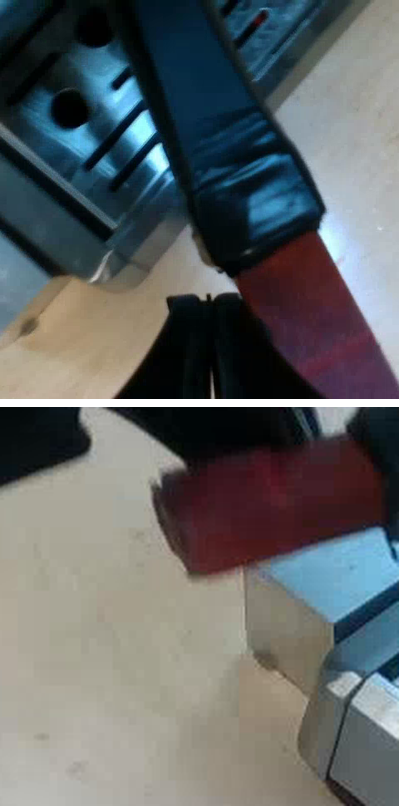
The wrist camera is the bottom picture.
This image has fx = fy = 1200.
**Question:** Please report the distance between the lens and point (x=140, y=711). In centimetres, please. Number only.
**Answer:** 48

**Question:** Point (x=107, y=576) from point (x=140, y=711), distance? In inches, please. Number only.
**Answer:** 3

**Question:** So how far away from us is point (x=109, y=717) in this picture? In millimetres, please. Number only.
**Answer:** 478

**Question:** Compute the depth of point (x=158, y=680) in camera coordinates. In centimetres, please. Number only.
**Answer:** 49

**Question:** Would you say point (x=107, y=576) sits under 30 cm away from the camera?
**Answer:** no

